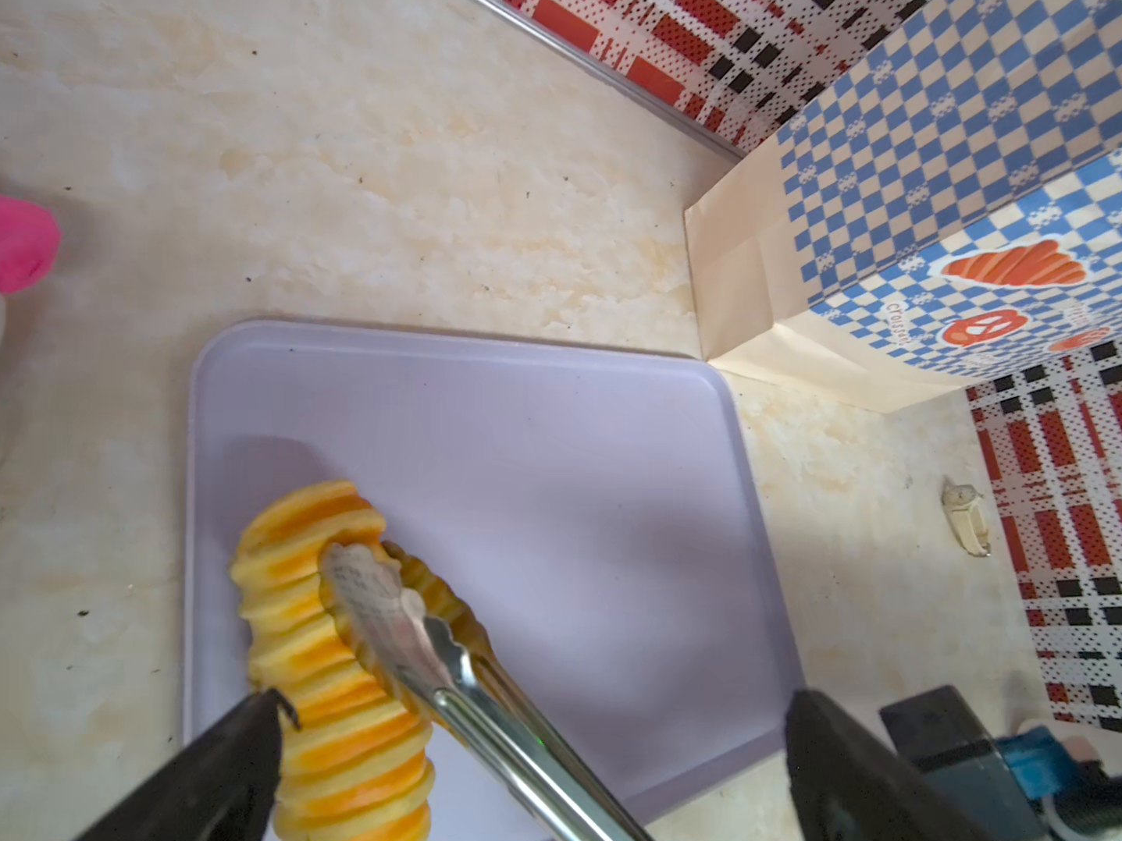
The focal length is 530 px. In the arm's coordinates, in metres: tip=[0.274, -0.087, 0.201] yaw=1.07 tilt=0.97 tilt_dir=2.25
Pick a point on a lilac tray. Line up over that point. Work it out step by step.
Lilac tray: at (551, 469)
Where the gripper would land: (358, 694)
Gap right in the image ≈ 0.120 m
Gap up in the image ≈ 0.118 m
Image right, in the arm's axes = (cos(yaw), sin(yaw)) = (cos(1.07), sin(1.07)) = (0.480, 0.877)
Image up, in the arm's axes = (-sin(yaw), cos(yaw)) = (-0.877, 0.480)
Move = gap right × image right + gap up × image up = 0.120 × (0.480, 0.877) + 0.118 × (-0.877, 0.480) = (-0.046, 0.162) m
Goal = tip + move = (0.274, -0.087) + (-0.046, 0.162) = (0.228, 0.075) m
Distance to move = √((-0.046)² + 0.162²) = 0.168 m
Lined up to begin with (within 0.02 m)? 0.168 ≥ 0.02, so no
